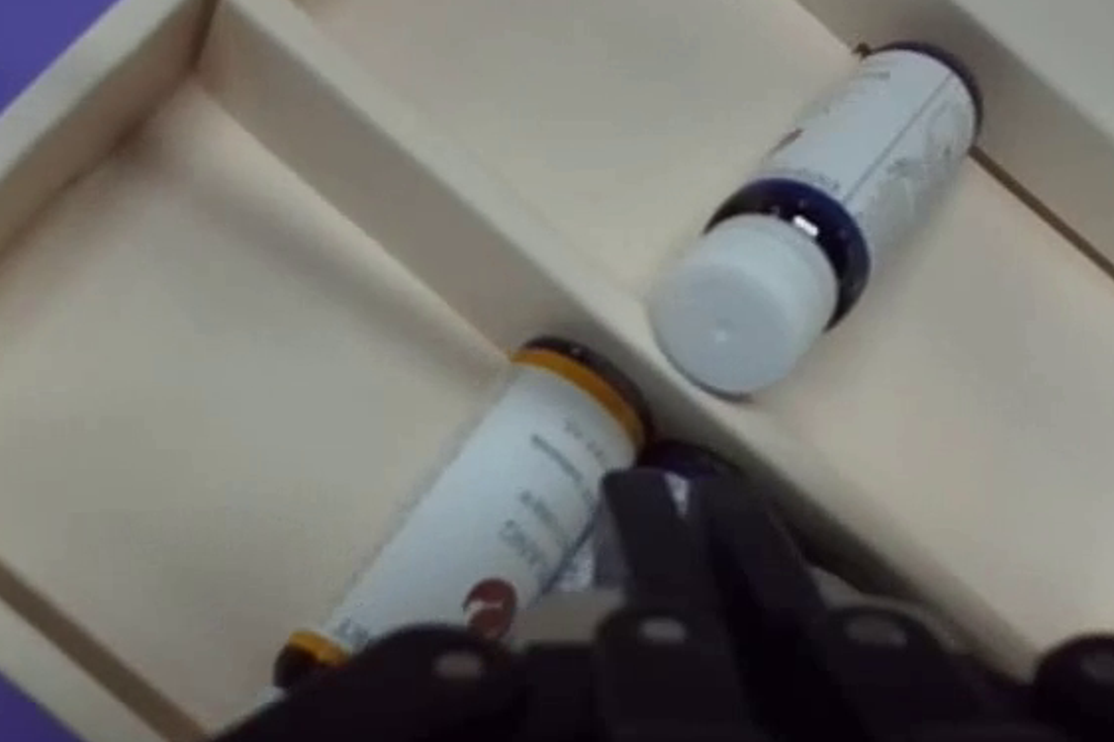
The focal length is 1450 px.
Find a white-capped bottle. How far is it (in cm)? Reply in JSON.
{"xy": [762, 285], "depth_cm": 20.2}
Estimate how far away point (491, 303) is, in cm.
22.0
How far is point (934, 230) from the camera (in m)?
0.26
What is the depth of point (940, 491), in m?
0.24
